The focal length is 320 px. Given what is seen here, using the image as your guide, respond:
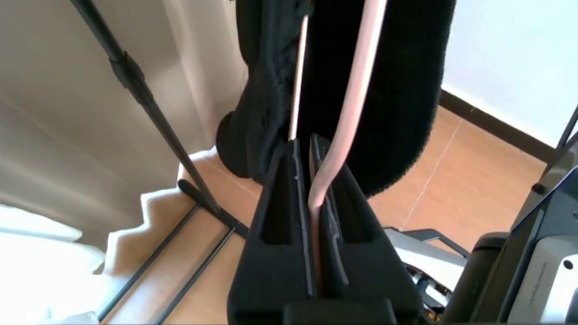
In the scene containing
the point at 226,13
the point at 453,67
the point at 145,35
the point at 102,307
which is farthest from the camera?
the point at 453,67

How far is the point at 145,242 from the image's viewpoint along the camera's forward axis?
114.6 cm

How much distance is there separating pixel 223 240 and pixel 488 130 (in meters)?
1.195

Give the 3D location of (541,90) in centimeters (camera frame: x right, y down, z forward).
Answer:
(88.8, -25.4, 112.7)

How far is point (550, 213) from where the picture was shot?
0.317 metres

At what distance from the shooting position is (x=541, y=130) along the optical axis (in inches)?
48.84

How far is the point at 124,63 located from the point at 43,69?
10.42 inches

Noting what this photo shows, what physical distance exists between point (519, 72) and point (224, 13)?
40.40 inches

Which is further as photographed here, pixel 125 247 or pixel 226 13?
pixel 125 247

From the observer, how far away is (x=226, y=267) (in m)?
1.107

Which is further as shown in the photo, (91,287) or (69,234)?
(91,287)

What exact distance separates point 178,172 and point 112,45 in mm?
863

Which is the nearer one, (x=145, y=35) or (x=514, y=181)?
(x=145, y=35)

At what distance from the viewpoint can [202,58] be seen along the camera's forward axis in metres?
0.907

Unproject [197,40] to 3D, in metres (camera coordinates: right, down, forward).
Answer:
(-0.247, -0.331, 0.848)

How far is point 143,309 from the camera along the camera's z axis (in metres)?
1.050

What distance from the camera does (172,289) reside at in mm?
1076

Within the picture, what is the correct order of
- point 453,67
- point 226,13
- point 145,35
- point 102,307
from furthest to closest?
1. point 453,67
2. point 102,307
3. point 226,13
4. point 145,35

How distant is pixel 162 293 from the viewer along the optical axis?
1.071 meters

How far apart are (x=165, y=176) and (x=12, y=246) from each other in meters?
0.616

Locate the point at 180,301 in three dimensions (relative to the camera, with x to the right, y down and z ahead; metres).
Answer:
(-0.370, 0.473, 1.060)

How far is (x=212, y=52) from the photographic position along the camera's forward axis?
0.932m

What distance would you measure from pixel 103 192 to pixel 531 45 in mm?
1399
